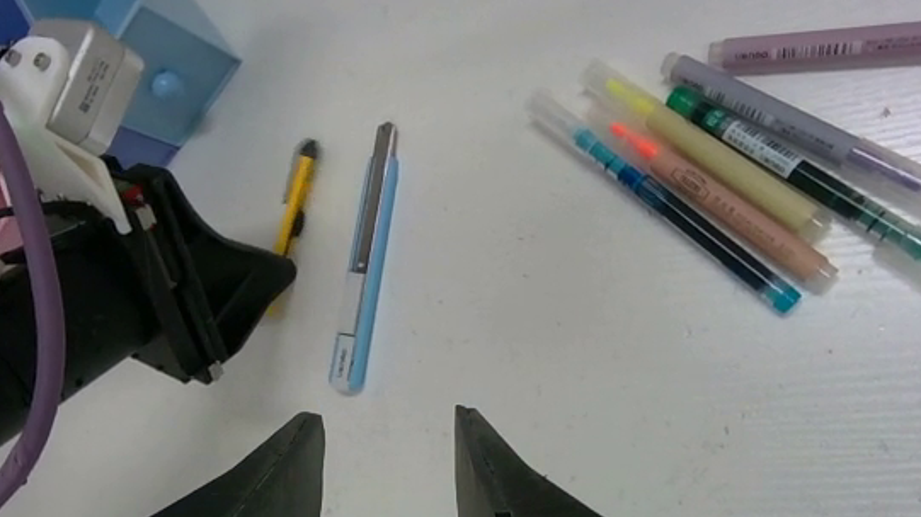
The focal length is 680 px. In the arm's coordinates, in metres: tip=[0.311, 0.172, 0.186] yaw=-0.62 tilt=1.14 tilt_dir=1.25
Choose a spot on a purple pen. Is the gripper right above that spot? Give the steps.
Purple pen: pixel (835, 45)
Spot straight below the gripper: (611, 437)
Gap right in the picture ≈ 0.096 m
Gap up in the picture ≈ 0.140 m
Picture right, in the arm's axes = (cos(yaw), sin(yaw)) = (cos(-0.62), sin(-0.62)) = (0.814, -0.581)
Picture up, in the arm's axes = (-sin(yaw), cos(yaw)) = (0.581, 0.814)
Move = gap right · picture right + gap up · picture up = 0.096 · (0.814, -0.581) + 0.140 · (0.581, 0.814) = (0.159, 0.058) m
Target = tip + move = (0.311, 0.172) + (0.159, 0.058) = (0.470, 0.230) m
Distance to move = √(0.159² + 0.058²) = 0.169 m
Lined up (within 0.02 m)? 0.169 ≥ 0.02, so no
